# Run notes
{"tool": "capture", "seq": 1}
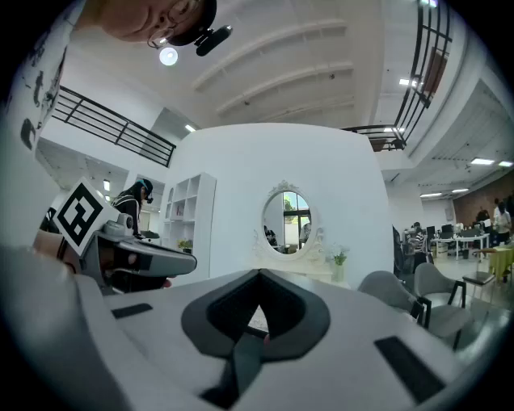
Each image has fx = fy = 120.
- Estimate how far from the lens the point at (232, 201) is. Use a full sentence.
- The camera is separated from the point at (232, 201) by 1.47 m.
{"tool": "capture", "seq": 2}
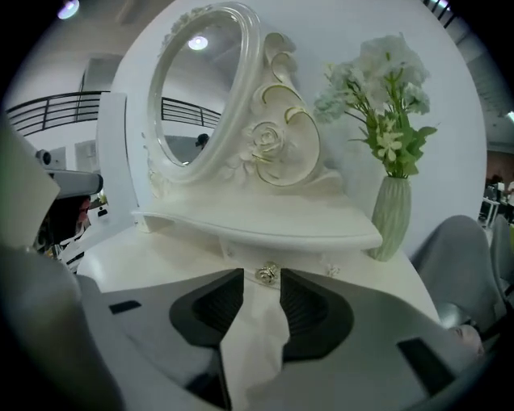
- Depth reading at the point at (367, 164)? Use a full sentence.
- The camera sees the point at (367, 164) at a depth of 0.14 m.
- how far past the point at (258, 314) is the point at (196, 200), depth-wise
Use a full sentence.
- The front-to-back separation from the point at (258, 314) back to the point at (196, 200) is 0.20 m.
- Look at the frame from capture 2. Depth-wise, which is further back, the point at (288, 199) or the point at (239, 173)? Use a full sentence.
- Between the point at (288, 199) and the point at (239, 173), the one lying at greater depth is the point at (239, 173).
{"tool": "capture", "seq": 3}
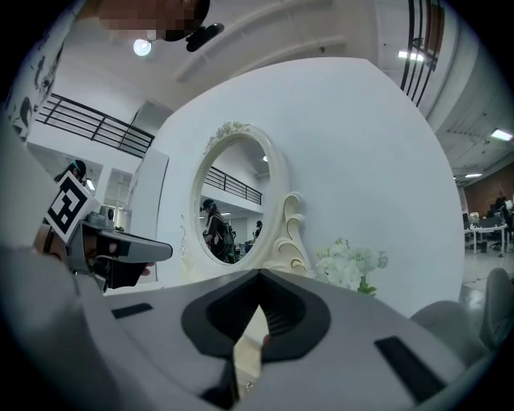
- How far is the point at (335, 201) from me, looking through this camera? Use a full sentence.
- In this image, the depth of the point at (335, 201) is roughly 0.31 m.
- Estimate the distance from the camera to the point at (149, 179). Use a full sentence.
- Measured from the camera, the point at (149, 179) is 1.00 m away.
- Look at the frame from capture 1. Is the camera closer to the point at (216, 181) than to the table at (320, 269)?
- No
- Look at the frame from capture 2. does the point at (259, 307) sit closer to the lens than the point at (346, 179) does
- Yes
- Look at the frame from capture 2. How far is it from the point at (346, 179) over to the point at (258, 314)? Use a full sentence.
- As the crow flies, the point at (346, 179) to the point at (258, 314) is 0.23 m.
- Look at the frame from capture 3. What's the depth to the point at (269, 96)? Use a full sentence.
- Relative to the camera, the point at (269, 96) sits at a depth of 0.52 m.
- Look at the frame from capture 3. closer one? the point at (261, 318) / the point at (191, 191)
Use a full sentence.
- Comparing the point at (261, 318) and the point at (191, 191), the smaller distance from the camera belongs to the point at (261, 318).
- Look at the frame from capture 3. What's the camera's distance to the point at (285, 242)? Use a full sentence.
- From the lens, the point at (285, 242) is about 0.31 m away.
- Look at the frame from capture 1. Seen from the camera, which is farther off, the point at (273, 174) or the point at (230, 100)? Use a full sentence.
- Of the point at (273, 174) and the point at (230, 100), the more remote from the camera is the point at (230, 100).
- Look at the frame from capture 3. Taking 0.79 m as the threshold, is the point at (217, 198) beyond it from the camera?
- No
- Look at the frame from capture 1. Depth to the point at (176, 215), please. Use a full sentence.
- From the lens, the point at (176, 215) is about 1.70 m away.
